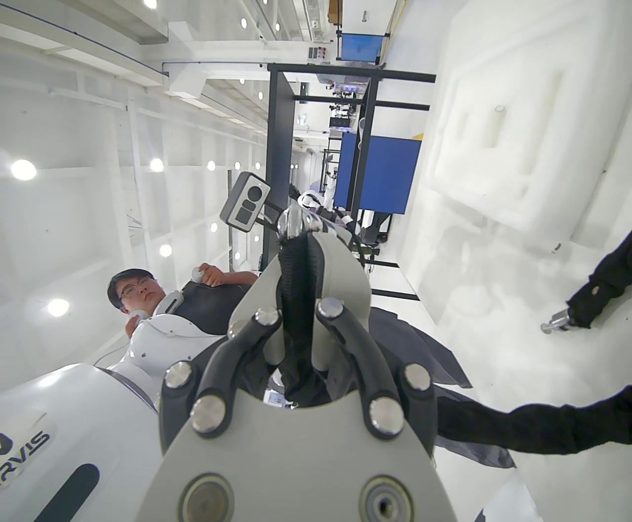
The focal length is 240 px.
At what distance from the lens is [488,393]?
27.3 cm

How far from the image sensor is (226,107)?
4.529m

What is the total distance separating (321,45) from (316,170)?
6.945ft

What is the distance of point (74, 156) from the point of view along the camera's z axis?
7.763 ft

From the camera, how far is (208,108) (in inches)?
170.54

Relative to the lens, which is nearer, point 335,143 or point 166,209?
point 166,209

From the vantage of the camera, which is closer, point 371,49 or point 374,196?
point 374,196

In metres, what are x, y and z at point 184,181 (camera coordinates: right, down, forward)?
(-2.199, -1.276, 4.169)

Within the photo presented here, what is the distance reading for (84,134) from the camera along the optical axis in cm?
243.7

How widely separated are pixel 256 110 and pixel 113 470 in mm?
6485

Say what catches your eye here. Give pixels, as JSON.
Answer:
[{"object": "black fabric-sleeved cable", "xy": [294, 297]}]

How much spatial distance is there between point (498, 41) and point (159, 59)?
15.911ft

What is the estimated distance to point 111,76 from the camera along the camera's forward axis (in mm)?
2686

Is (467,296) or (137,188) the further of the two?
(137,188)

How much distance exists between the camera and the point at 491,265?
0.999 feet

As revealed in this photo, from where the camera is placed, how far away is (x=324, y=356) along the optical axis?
0.090m

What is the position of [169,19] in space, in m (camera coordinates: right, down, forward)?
(-2.005, -3.398, 3.138)

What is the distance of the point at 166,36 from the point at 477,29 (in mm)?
4660
